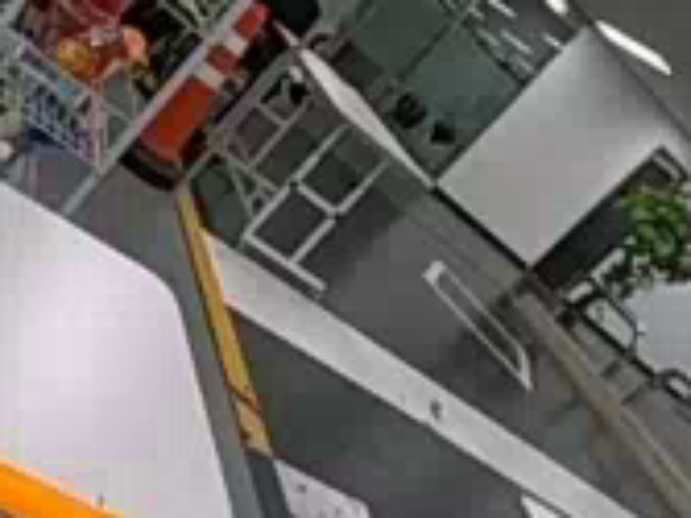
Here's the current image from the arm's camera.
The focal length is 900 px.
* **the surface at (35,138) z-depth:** 1.50 metres
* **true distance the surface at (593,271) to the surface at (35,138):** 6.30 metres
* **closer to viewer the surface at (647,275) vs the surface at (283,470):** the surface at (283,470)
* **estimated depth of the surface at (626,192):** 7.25 metres
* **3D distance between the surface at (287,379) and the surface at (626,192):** 4.86 metres
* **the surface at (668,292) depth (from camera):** 7.48 metres
